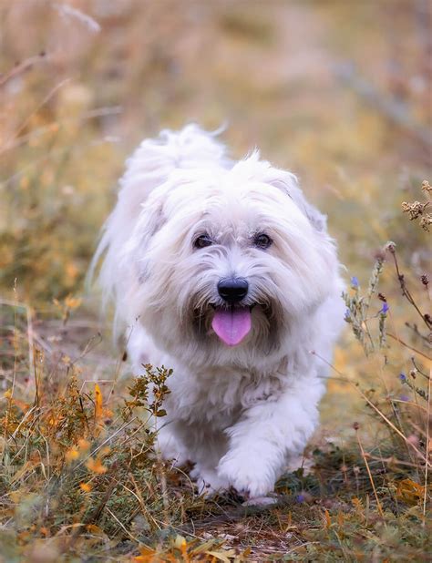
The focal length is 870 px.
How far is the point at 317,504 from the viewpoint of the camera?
3330 mm

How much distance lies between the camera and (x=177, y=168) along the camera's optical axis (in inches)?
170

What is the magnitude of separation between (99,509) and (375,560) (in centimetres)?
88

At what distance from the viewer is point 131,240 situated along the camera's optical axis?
389 centimetres

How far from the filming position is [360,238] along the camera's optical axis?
22.8ft

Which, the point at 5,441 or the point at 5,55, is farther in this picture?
the point at 5,55

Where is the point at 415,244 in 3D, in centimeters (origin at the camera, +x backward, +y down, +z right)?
(-588, -25, 134)

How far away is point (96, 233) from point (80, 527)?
392 centimetres

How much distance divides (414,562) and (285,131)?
11.9 m

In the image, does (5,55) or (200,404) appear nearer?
(200,404)

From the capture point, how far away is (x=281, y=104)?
53.2 ft

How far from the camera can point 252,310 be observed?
3.46 metres

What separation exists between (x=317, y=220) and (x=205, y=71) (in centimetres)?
1356

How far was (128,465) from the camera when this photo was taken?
118 inches

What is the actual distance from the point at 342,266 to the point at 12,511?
1.98 meters

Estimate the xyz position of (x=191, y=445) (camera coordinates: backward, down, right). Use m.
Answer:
(-3.91, 0.74, -0.11)

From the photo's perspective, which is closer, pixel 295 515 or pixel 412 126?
pixel 295 515

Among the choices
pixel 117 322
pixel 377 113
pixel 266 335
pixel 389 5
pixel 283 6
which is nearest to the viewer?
pixel 266 335

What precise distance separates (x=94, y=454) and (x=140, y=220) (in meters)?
1.25

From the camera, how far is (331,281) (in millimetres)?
3715

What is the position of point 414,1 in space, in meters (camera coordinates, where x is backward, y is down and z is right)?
(-14.23, -4.57, 3.23)

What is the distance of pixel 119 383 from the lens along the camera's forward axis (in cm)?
410

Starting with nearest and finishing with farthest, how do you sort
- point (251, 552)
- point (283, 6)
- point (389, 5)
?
point (251, 552) < point (389, 5) < point (283, 6)
